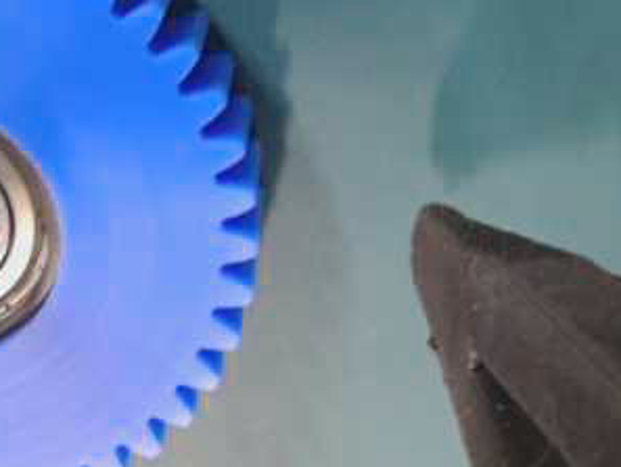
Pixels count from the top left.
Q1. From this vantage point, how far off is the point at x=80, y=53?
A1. Approximately 6.2 inches.

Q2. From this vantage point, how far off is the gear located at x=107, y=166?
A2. Approximately 6.4 inches.

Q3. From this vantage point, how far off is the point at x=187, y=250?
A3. Approximately 6.6 inches.

